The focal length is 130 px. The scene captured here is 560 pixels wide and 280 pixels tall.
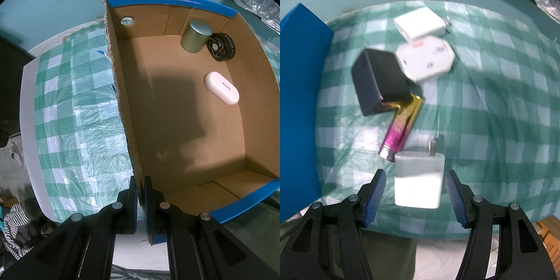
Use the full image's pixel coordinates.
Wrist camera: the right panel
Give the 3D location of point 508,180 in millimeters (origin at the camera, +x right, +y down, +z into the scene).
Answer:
(123, 57, 149)

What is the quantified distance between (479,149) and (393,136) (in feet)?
0.337

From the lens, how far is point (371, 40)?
0.144 meters

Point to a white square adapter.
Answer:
(420,20)

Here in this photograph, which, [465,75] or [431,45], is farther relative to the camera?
[465,75]

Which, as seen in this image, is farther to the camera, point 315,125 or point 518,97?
point 315,125

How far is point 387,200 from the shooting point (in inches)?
6.38

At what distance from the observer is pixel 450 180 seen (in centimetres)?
10.2

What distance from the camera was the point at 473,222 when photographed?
6.2 centimetres

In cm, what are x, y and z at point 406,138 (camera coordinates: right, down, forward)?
(-1.5, -0.2, 15.3)

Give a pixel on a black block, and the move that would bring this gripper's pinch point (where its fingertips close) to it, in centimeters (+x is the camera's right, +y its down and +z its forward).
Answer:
(380, 80), offset (-3.0, -8.6, -2.8)

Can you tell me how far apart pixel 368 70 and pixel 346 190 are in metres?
0.165

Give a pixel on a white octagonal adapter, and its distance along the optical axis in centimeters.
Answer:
(427,57), 12.4 centimeters

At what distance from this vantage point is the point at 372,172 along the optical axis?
0.526ft

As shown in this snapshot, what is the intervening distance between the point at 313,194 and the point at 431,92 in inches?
9.32

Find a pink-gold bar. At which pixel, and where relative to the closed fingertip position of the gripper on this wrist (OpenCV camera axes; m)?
(401, 127), offset (-0.016, -0.049, 0.014)

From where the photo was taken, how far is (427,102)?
0.149 metres

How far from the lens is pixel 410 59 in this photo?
0.411 feet

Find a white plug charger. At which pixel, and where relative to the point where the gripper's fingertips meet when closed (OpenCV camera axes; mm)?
[419,180], offset (2, 5, -1)

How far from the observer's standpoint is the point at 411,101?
0.138 m

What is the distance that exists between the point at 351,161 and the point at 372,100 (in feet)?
0.319
